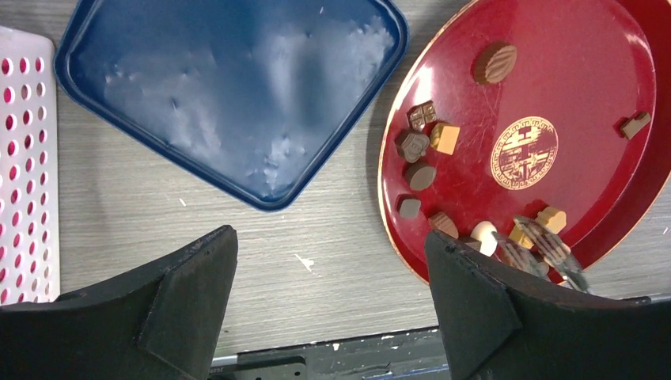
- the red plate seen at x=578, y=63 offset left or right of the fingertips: 0.22 m to the right.
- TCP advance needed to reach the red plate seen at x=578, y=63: 0.20 m.
